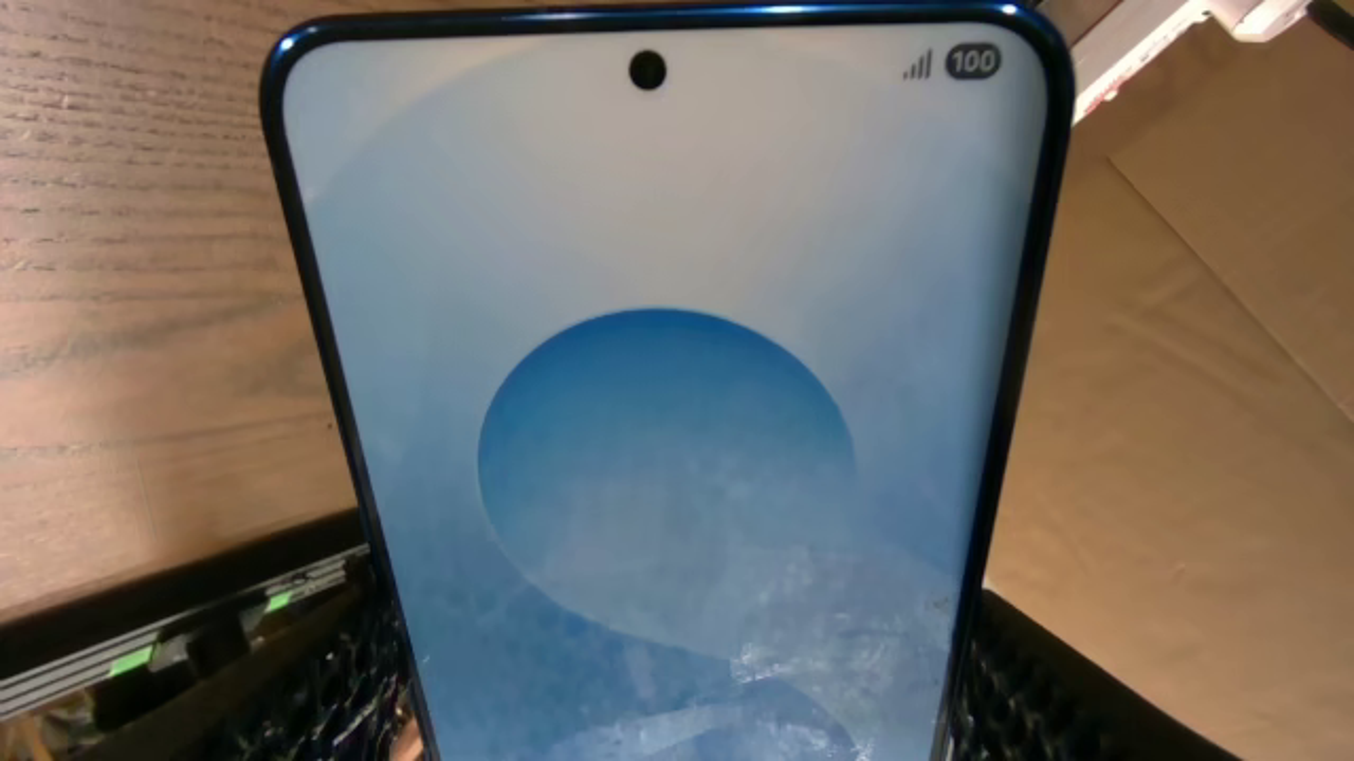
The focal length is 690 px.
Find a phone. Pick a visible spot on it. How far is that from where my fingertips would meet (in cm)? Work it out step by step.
Where the fingertips would meet: pixel (675, 625), depth ≈ 9.5 cm
Phone: pixel (669, 223), depth ≈ 6.8 cm
Ahead = object depth - fingertip depth = 6.8 - 9.5 = -2.7 cm
Right of the fingertips ≈ 0.0 cm
Down from the fingertips ≈ -4.9 cm
Distance = √(ahead² + right² + down²) = √((-2.7)² + 0.0² + (-4.9)²) = 5.6 cm
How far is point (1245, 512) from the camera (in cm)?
72.8
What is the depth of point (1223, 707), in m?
0.77
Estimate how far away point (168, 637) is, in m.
0.31
